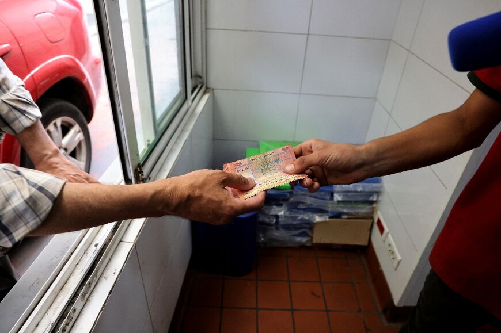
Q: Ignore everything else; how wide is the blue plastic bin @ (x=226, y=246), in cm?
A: about 28.8 centimeters
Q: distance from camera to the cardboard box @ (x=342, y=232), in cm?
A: about 180.2 centimeters
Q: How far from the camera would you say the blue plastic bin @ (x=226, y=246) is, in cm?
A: about 163.1 centimeters
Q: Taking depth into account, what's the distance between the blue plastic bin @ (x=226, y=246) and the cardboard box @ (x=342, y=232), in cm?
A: about 57.7 centimeters
